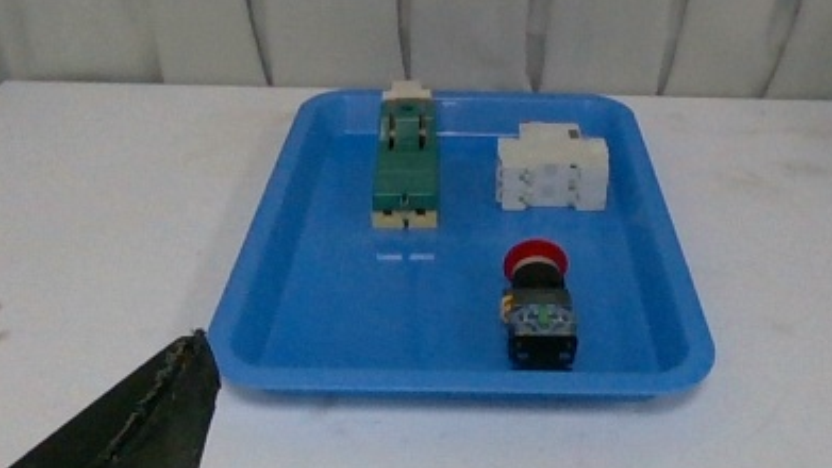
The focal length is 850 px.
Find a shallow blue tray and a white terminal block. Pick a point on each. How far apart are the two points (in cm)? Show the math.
Shallow blue tray: at (343, 301), depth ≈ 51.0 cm
White terminal block: at (552, 169), depth ≈ 58.1 cm
Offset in the image plane ≈ 15.4 cm
Depth offset = 58.1 − 51.0 = 7.1 cm
Straight-line distance = √(offset in the image plane² + depth offset²) = √(15.4² + 7.1²) = 17.0 cm
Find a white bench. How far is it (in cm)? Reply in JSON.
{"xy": [1, 283], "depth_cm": 51.8}
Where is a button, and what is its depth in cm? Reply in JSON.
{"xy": [539, 301], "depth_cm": 46.3}
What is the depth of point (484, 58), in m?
0.716
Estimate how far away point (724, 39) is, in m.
0.713
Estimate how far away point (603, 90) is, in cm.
73.7
